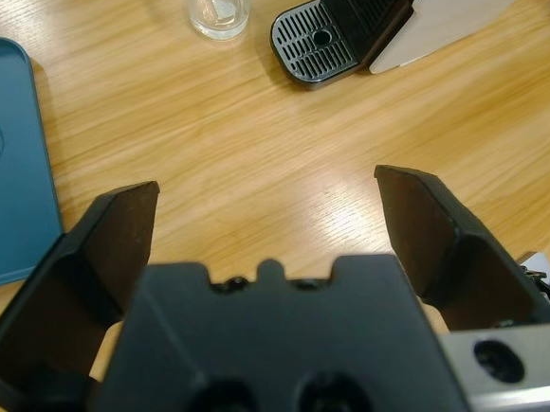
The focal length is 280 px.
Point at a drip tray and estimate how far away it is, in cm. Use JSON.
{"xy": [311, 47], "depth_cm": 29.6}
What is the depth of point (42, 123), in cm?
27.3
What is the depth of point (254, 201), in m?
0.30
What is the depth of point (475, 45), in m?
0.35
